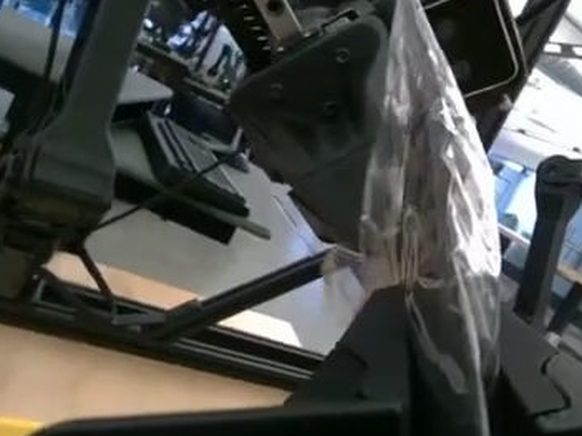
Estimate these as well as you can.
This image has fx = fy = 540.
What's nearer the camera in this picture, the spot at pixel column 488, row 289 or the spot at pixel column 25, row 342?
The spot at pixel column 488, row 289
What's nearer the camera in this picture, the spot at pixel column 237, row 93 or the spot at pixel column 189, row 382?
The spot at pixel column 237, row 93
What's nearer the camera in this picture, the spot at pixel column 153, row 143 or the spot at pixel column 58, row 327?
The spot at pixel column 58, row 327
Tell me the distance between the camera and the spot at pixel column 266, row 370. I need it in cm.
59.4 cm
I need the actual distance from the spot at pixel column 488, row 289 to the spot at pixel column 237, row 93, not the on-screen one. I need it in cm.
12.2 cm
